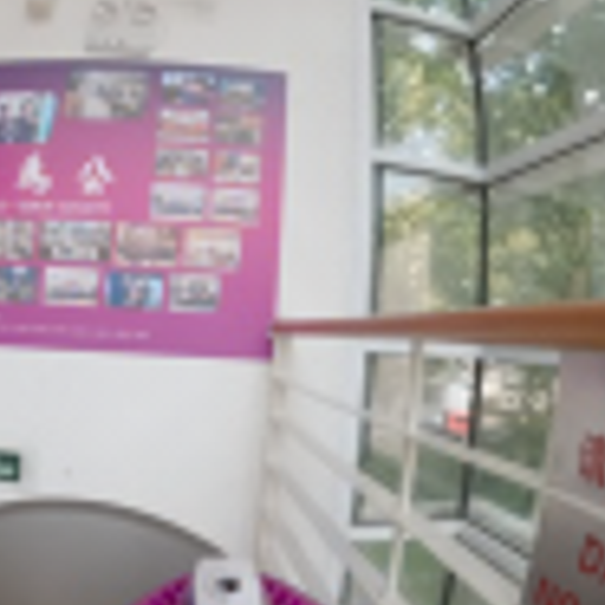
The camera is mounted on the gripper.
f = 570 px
Hey, which is nearer the camera, the spot at [159, 569] or the spot at [42, 113]?
The spot at [159, 569]
The spot at [380, 276] is how far from the camera? Spell it out.
Two hundred forty-seven centimetres
Distance of the spot at [276, 504] relative to the spot at [302, 172]? Spell it out.
One hundred twenty-nine centimetres
Hey, which is nearer the camera, the spot at [302, 172] or the spot at [380, 491]?
The spot at [380, 491]
I'd like to know the distance between the spot at [380, 276] and the spot at [42, 113]. Spell it out.
One hundred fifty-seven centimetres
How far away from the viewer does the spot at [16, 341] sit? Spell it out.
One hundred ninety-eight centimetres
please estimate depth for the spot at [276, 504]
Spell it out.
One hundred ninety-nine centimetres
